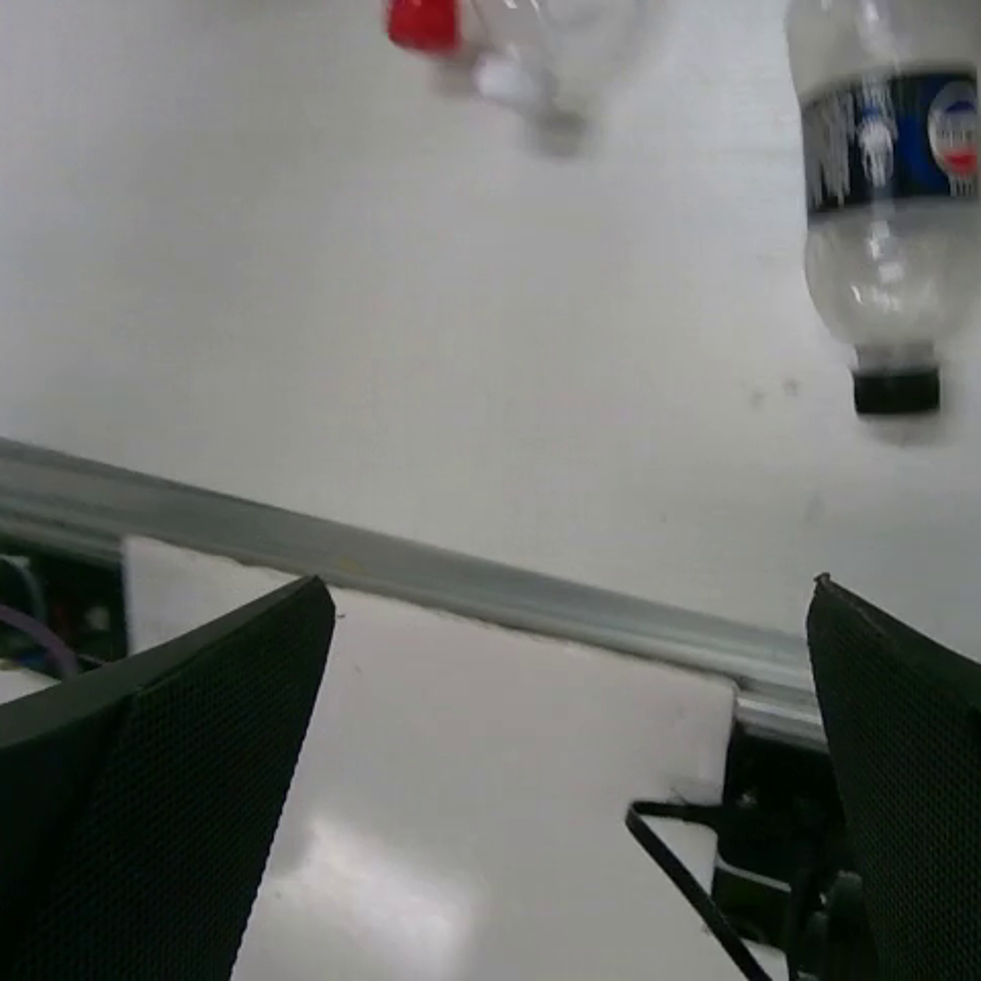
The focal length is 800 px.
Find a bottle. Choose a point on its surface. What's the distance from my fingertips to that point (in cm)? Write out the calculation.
Where the fingertips would meet: at (567, 592), depth: about 14.9 cm
Bottle: at (883, 70), depth: about 25.2 cm
Forward = object depth - fingertip depth = 25.2 - 14.9 = 10.3 cm
Right of the fingertips: about 9.6 cm
Down from the fingertips: about -15.4 cm
Straight-line distance = sqrt(forward^2 + right^2 + down^2) = sqrt(10.3^2 + 9.6^2 + (-15.4)^2) = 20.9 cm
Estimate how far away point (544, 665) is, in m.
0.40
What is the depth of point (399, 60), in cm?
38.1
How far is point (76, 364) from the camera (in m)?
0.52
